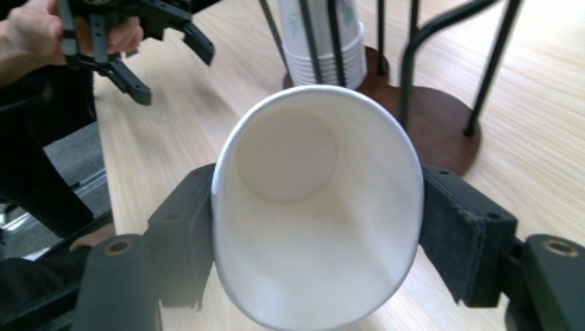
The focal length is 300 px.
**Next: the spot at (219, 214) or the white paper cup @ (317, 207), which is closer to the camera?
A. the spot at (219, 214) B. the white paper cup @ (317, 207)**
A. the spot at (219, 214)

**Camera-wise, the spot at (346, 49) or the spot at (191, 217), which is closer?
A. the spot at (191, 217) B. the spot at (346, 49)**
A. the spot at (191, 217)

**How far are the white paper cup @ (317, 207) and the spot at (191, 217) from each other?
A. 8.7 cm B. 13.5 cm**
A. 8.7 cm

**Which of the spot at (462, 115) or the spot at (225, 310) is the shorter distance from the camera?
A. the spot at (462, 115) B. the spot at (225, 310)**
B. the spot at (225, 310)

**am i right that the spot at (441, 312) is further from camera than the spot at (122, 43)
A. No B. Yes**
A. No

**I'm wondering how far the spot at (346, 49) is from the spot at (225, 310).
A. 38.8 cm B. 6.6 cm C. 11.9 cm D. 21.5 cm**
D. 21.5 cm

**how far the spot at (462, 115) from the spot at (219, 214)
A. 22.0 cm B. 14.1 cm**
A. 22.0 cm

